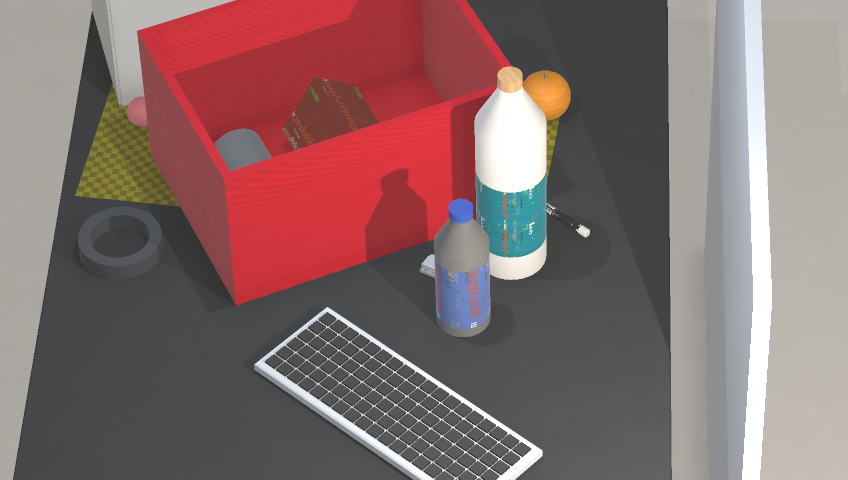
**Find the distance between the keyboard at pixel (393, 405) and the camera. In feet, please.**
~13.5ft.

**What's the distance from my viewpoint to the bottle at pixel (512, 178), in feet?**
~13.7ft.

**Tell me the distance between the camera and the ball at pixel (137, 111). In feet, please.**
~14.7ft.

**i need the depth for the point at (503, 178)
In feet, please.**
~13.7ft.

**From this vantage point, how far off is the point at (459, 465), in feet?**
~13.3ft.

